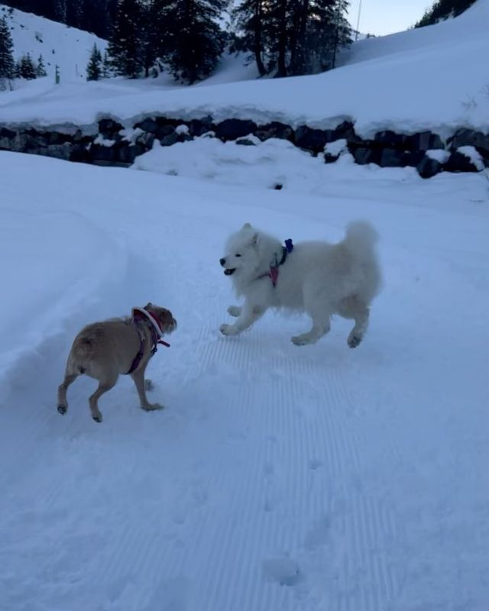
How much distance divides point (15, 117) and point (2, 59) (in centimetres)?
3962

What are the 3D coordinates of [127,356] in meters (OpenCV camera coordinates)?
(-0.86, 0.38, 3.15)

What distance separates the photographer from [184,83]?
31.5 metres

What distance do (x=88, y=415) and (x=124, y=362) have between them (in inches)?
21.7

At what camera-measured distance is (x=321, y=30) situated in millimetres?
27156

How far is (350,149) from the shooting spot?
47.7 ft

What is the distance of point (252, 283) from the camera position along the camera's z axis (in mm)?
4809

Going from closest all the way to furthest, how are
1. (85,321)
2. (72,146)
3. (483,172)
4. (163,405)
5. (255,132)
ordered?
(163,405) → (85,321) → (483,172) → (255,132) → (72,146)

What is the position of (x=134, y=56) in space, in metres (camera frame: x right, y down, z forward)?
(-9.67, -22.00, 37.59)

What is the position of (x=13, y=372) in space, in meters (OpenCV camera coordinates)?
(-1.77, 0.51, 3.26)

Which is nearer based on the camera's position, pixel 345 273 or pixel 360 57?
pixel 345 273

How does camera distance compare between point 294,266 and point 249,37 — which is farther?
point 249,37

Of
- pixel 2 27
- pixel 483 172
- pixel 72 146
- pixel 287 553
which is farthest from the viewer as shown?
pixel 2 27

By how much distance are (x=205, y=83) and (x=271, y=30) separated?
17.8 feet

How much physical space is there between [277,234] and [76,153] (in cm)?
1498

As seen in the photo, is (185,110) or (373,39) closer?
(185,110)

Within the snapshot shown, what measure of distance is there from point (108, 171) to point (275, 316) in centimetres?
1181

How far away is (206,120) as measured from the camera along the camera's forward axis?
17547mm

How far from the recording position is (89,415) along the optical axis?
3.26 m

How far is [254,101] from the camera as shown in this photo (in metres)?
17.0

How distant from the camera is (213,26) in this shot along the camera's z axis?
30.2 meters

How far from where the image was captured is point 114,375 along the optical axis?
3033 mm

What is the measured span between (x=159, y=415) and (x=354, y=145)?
13497 mm
